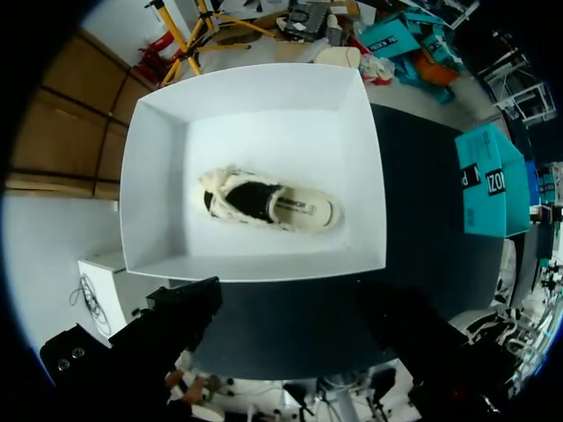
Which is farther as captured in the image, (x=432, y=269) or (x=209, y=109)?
(x=432, y=269)

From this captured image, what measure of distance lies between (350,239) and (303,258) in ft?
0.331

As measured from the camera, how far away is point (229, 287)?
34.3 centimetres

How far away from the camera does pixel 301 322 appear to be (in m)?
0.347

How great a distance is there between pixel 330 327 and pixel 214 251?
0.296m

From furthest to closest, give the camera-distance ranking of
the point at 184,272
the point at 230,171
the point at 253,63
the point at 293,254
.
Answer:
the point at 253,63
the point at 293,254
the point at 230,171
the point at 184,272

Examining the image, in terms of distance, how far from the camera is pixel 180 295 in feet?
0.215

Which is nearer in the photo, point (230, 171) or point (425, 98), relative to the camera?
point (230, 171)

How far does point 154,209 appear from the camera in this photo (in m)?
0.291

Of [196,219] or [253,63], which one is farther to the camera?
[253,63]

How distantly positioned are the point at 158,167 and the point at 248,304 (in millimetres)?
334

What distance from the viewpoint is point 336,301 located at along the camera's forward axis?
0.347m

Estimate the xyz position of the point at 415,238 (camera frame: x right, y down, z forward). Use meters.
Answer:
(0.294, 0.052, 0.349)

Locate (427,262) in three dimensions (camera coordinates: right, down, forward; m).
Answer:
(0.343, 0.113, 0.349)

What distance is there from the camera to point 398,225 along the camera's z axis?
0.348 meters

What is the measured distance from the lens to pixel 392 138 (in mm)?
345

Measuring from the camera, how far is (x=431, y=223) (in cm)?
34.9

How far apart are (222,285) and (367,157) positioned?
34.8 cm

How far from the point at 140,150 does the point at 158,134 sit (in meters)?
0.069

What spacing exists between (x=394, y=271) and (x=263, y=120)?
1.397 ft

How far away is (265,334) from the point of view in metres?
0.346

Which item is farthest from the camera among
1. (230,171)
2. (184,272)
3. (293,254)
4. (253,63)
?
(253,63)

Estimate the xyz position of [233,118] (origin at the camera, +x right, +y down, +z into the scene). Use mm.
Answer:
(-111, -204, 339)
